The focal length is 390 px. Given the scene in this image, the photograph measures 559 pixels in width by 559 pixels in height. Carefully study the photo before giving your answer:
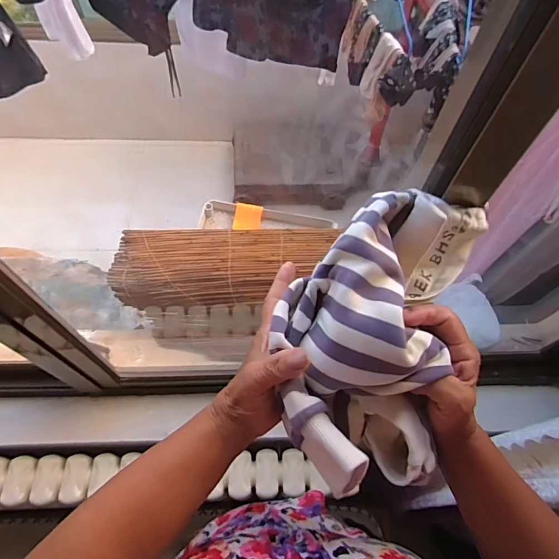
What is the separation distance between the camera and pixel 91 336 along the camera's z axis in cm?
96.2

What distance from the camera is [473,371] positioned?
311mm

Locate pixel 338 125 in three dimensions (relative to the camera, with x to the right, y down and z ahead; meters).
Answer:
(0.320, -0.830, 2.102)

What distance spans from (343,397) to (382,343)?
82mm

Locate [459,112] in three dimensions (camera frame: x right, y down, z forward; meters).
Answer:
(0.139, -0.129, 0.301)

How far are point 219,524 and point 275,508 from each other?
0.232 ft

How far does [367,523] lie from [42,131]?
8.134ft

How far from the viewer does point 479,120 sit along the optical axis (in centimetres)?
28.5

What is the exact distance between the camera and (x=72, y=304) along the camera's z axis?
165.4cm

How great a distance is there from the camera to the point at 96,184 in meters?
2.44

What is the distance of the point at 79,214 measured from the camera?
2472 millimetres

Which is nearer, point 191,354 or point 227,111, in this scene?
point 191,354

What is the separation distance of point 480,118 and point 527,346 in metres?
0.92

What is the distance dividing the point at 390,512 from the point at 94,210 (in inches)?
90.75

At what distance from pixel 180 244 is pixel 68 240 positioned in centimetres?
196.4

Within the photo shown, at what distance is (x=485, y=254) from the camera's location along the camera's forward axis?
1.17 m

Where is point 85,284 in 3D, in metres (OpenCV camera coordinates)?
(-0.870, 0.024, 1.748)

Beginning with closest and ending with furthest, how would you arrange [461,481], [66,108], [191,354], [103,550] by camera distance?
[103,550] → [461,481] → [191,354] → [66,108]

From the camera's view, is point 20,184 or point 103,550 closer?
point 103,550

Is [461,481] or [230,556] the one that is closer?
[230,556]

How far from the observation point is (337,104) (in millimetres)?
2019

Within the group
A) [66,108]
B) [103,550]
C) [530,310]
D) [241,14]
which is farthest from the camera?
[66,108]

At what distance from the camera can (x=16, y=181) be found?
7.340 ft
